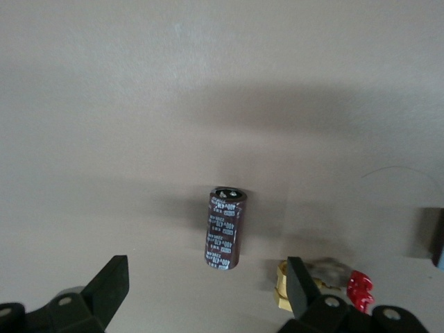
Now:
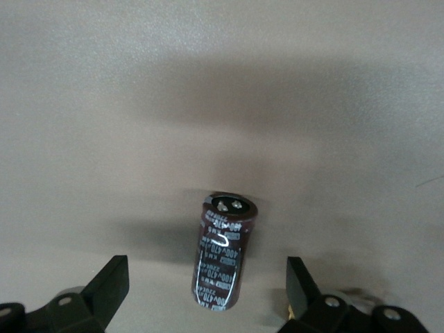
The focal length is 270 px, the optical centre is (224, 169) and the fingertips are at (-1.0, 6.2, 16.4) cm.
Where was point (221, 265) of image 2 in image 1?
[223, 235]
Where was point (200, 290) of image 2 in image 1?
[210, 255]
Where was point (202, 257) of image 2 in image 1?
[210, 230]
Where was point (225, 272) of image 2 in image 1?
[227, 240]
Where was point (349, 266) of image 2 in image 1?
[321, 240]
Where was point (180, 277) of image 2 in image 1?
[193, 243]
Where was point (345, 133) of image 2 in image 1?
[318, 137]
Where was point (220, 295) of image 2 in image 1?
[224, 258]
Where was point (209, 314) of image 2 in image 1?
[216, 273]
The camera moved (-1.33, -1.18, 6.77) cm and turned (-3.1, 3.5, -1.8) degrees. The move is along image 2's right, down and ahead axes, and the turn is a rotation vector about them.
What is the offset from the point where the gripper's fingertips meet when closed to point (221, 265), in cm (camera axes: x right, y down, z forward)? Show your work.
In image 1: (223, 235)
Lens distortion: small
With the camera's turn undone = (223, 235) rotated by (3.1, -3.5, 1.8) degrees = (205, 220)
Parallax in y = 220 - 265 = -45 px
Pixels from centre = 220 - 169 = 51 px
Depth = (focal length * move down - pixels from centre * move ahead) / parallax = (270 * (-1.18) - 51 * 6.77) / (-45) = (-318.6 - 345.27) / (-45) = -663.87 / (-45) = 14.8 cm
Right of the camera = (x - centre x) * depth / focal length = (221 - 224) * 14.8 / 270 = -0.2 cm
Down from the camera = (y - centre y) * depth / focal length = (265 - 169) * 14.8 / 270 = 5.3 cm
Offset = (right, down, depth) - fingertips = (-0.2, 5.3, 14.8) - (-1.0, 6.2, 16.4) = (0.8, -0.9, -1.6) cm
Between the fingers? maybe
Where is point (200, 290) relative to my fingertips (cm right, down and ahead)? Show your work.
In image 1: (210, 255)
Lens distortion: small
With the camera's turn undone = (210, 255) rotated by (3.1, -3.5, 1.8) degrees = (191, 239)
Parallax in y = 239 - 290 = -51 px
Pixels from centre = 239 - 169 = 70 px
Depth = (focal length * move down - pixels from centre * move ahead) / parallax = (270 * (-1.18) - 70 * 6.77) / (-51) = (-318.6 - 473.9) / (-51) = -792.5 / (-51) = 15.5 cm
Right of the camera = (x - centre x) * depth / focal length = (200 - 224) * 15.5 / 270 = -1.4 cm
Down from the camera = (y - centre y) * depth / focal length = (290 - 169) * 15.5 / 270 = 6.9 cm
Offset = (right, down, depth) - fingertips = (-1.4, 6.9, 15.5) - (-1.0, 6.2, 16.4) = (-0.4, 0.7, -0.9) cm
Between the fingers? yes
